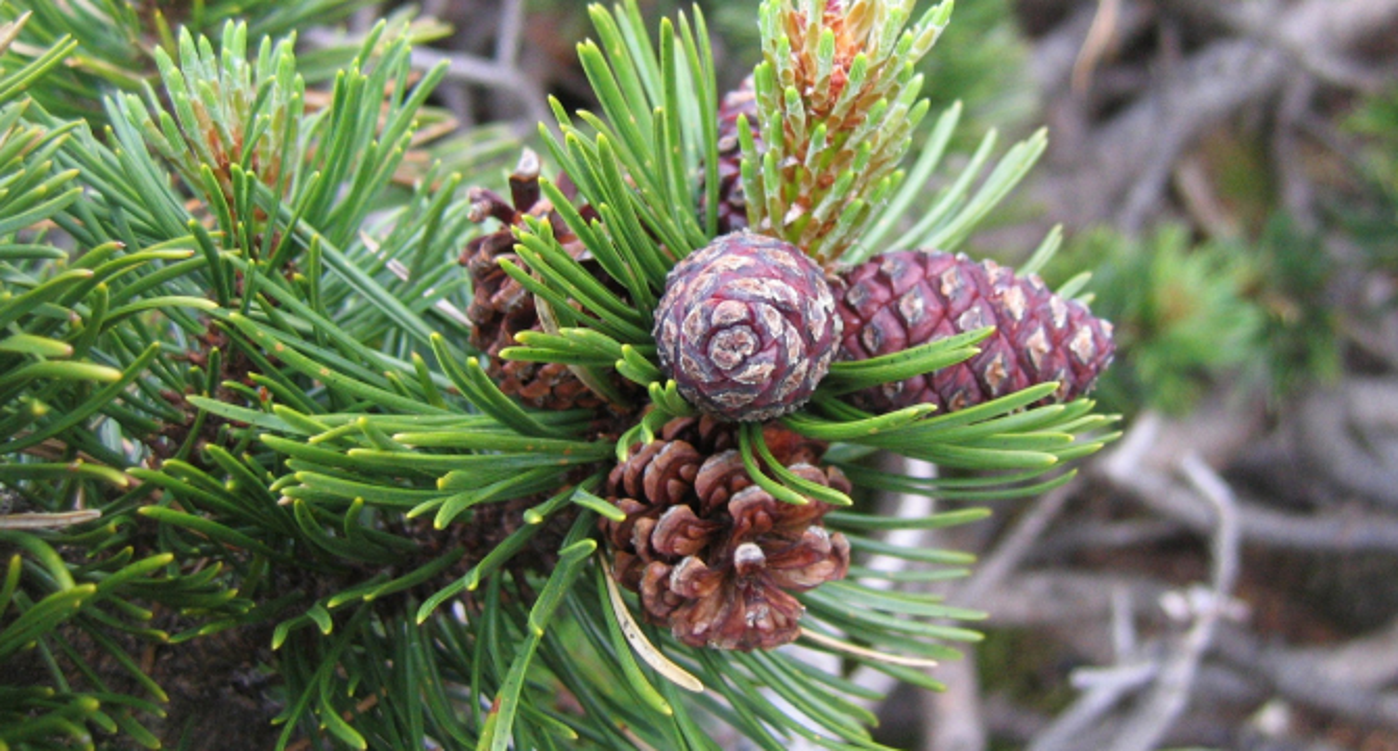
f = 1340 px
Hey, how wide's the brown pine cone at [962, 307] in centimeters? Round it.
2 centimeters
What's the camera's distance to the small brown cone at [512, 297] in centimeters? Round it.
17 centimeters
Give the depth of the brown pine cone at [962, 307] relative to the camera. Report lengths in centimeters. Round it.
17 centimeters
